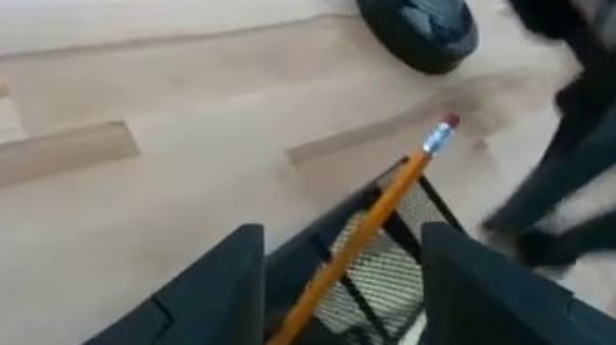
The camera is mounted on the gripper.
Q: hey which is further back, the surface at (148, 122) or the surface at (533, 73)
Answer in a sentence.
A: It would be the surface at (533, 73).
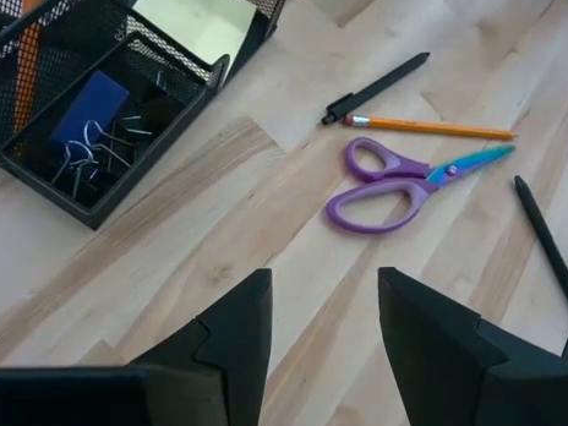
Q: hey which is further back, the surface at (142, 50) or the surface at (313, 91)
Answer in a sentence.
A: It would be the surface at (313, 91).
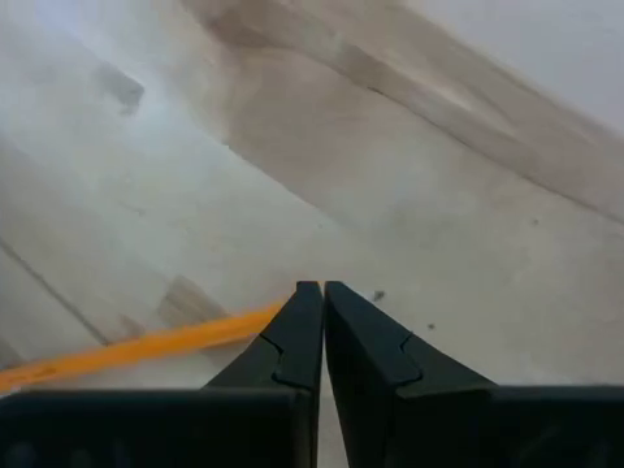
Q: hey which is further back, the surface at (53, 104) or the surface at (534, 133)
Answer in a sentence.
A: It would be the surface at (53, 104).
